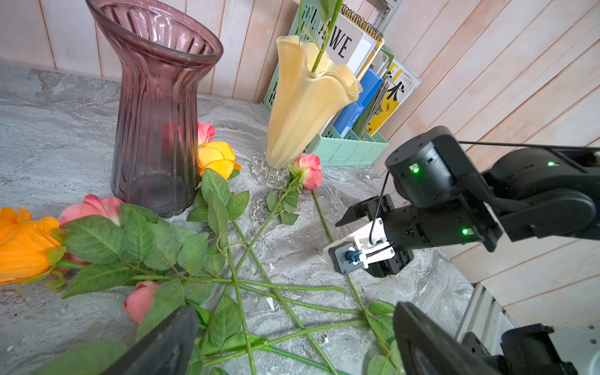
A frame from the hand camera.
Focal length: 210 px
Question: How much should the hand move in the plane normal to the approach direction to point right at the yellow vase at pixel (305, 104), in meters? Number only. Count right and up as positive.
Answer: [0.015, 0.057]

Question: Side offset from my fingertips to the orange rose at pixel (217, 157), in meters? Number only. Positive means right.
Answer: -0.112

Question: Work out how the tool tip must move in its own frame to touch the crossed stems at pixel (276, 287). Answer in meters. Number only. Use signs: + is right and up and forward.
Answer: [-0.026, -0.155, 0.143]

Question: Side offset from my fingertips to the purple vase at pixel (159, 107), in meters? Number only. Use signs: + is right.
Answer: -0.126

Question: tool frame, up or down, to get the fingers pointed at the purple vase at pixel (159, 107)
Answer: up

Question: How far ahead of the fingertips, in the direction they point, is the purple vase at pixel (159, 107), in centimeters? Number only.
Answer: 14.6

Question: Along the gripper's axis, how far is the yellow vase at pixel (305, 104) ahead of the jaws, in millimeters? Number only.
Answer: 255

